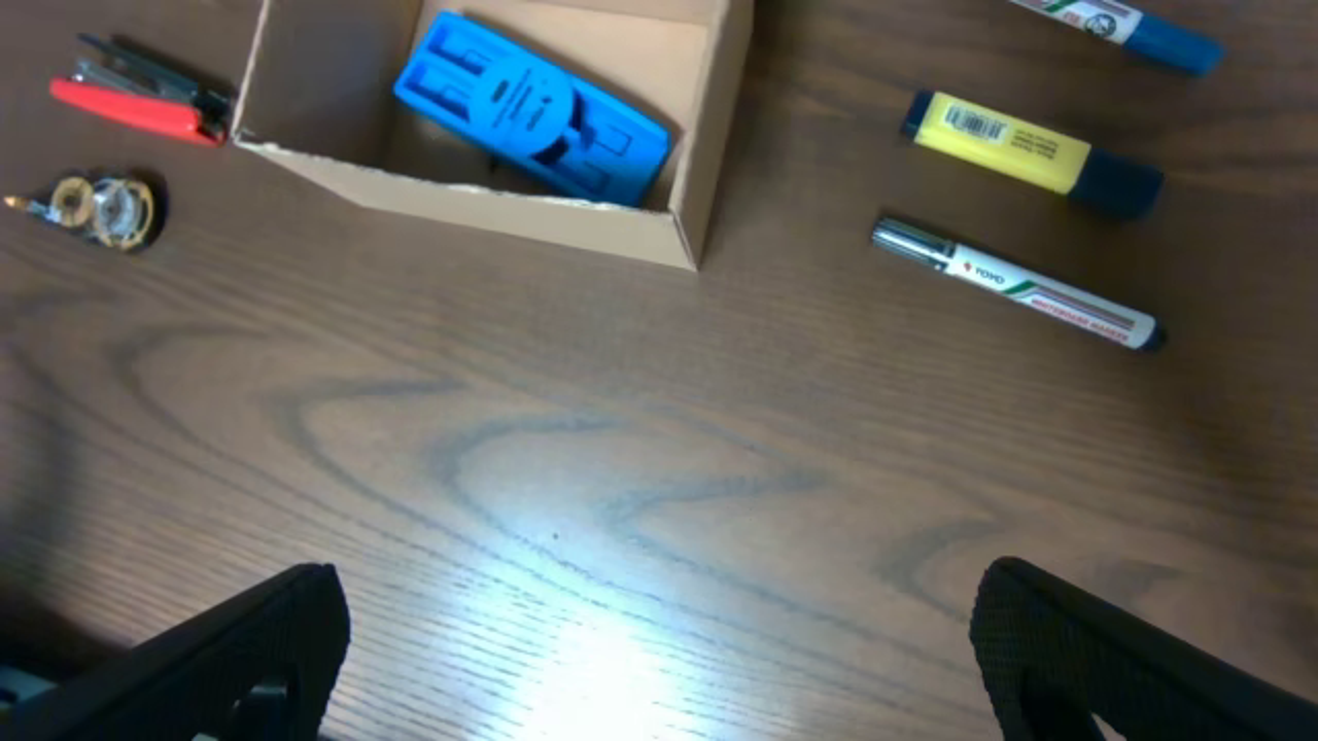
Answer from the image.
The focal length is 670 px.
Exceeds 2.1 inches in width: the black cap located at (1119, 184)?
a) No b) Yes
a) No
